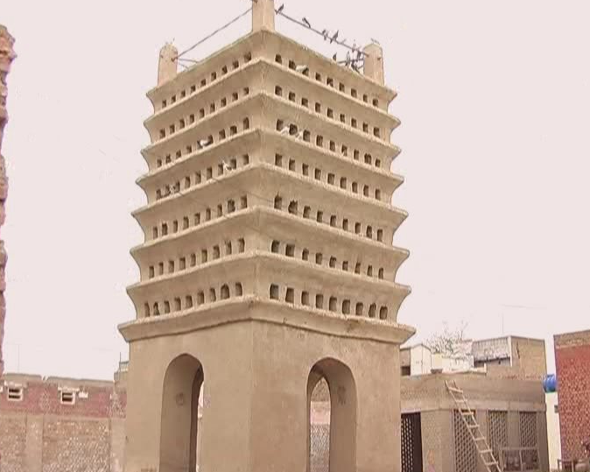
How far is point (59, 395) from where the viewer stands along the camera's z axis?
106 ft

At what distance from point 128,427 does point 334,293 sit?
5.27 m

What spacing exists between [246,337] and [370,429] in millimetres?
3819

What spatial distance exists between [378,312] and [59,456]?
16.6 m

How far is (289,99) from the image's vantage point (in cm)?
1912

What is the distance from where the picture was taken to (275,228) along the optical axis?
700 inches

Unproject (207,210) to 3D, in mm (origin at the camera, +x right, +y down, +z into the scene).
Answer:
(-1818, -530, 19079)

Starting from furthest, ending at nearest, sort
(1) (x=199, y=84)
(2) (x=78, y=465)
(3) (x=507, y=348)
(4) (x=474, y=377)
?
(3) (x=507, y=348) → (2) (x=78, y=465) → (4) (x=474, y=377) → (1) (x=199, y=84)

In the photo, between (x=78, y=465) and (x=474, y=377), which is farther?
(x=78, y=465)

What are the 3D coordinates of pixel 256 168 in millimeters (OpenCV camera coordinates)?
(-754, -1305, 17700)

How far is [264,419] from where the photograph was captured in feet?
54.3

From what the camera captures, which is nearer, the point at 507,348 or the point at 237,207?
the point at 237,207

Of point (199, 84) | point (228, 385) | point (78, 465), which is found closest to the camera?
point (228, 385)

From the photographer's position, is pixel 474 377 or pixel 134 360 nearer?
pixel 134 360

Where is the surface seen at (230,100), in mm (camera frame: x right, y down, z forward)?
(-1359, -2866, 19320)

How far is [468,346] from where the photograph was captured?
1900 inches

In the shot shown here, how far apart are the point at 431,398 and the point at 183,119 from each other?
1088 cm

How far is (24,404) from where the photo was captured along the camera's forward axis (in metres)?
31.4

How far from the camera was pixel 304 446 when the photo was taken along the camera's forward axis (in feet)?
56.8

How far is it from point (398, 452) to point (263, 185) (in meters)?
6.36

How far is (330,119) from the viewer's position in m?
19.7

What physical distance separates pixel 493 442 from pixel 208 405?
11840 mm

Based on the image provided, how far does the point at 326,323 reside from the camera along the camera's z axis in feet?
60.0
